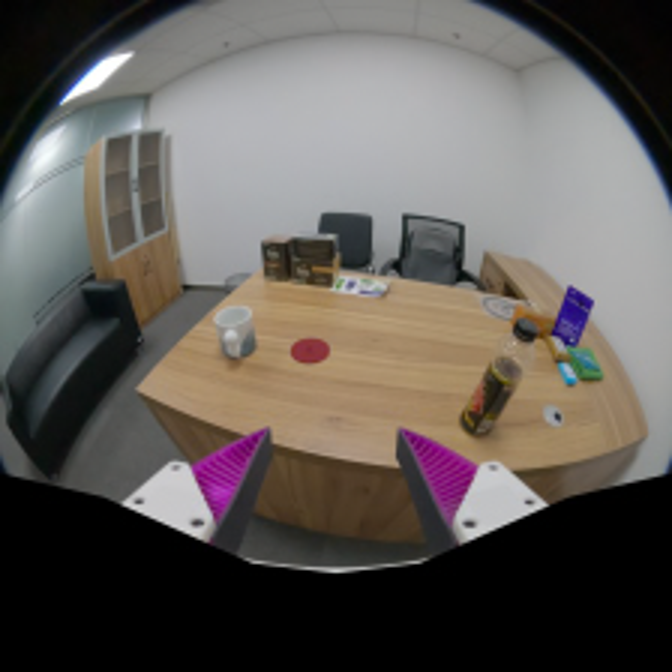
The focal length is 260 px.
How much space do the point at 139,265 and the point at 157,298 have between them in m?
0.431

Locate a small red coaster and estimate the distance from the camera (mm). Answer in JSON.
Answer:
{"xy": [310, 352], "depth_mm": 601}

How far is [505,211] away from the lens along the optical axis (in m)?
1.579

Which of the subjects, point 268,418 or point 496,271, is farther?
point 496,271

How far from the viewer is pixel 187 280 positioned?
2.507m

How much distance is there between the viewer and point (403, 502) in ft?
1.632

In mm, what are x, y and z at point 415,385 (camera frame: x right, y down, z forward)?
(162, 106, 523)

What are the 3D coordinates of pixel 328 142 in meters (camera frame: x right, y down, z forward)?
(-0.069, -1.451, 1.586)

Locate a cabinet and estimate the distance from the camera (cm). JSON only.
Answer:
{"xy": [133, 217], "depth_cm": 156.2}

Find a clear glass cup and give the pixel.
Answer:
[235, 331]

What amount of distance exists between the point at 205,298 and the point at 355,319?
2180 mm

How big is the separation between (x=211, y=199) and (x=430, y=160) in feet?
6.207

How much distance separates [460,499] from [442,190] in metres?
2.068

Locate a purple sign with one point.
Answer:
(574, 310)

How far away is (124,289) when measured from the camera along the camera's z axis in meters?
1.342

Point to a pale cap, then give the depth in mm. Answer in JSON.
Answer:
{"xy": [550, 415], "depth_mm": 421}

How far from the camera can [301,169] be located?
5.717ft

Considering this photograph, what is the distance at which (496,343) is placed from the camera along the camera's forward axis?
2.121 ft

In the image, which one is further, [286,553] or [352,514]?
[286,553]

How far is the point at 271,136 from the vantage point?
1596 mm

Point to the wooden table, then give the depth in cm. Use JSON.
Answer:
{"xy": [361, 376], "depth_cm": 54.5}

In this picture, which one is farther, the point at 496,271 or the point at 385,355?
the point at 496,271

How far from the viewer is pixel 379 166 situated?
5.366ft
